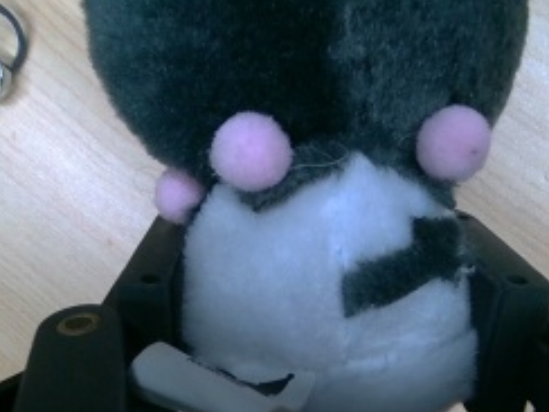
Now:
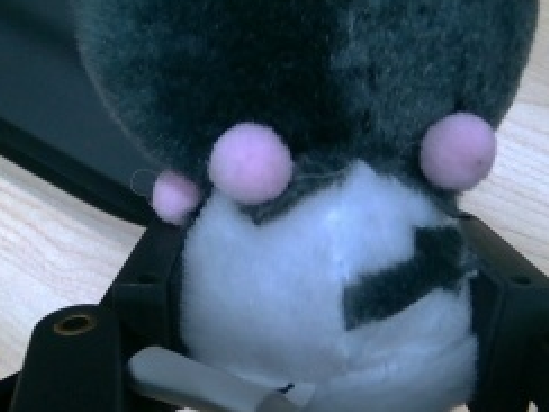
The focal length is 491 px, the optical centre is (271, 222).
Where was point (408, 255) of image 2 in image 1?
moved
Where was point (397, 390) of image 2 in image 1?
moved
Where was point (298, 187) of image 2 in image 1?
moved
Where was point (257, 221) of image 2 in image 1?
moved
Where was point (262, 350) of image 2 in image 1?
moved
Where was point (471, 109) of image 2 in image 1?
on the gripper
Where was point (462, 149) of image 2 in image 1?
moved
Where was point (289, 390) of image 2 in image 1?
moved
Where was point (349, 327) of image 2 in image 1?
moved
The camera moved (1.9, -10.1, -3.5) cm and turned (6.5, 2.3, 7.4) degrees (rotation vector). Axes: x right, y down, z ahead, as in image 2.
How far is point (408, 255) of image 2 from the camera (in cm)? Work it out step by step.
In image 1: it moved, so can't triangulate
Depth by eye ~ 7.0 cm
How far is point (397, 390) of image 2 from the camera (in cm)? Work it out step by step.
In image 1: it moved, so can't triangulate
Depth by eye ~ 7.0 cm
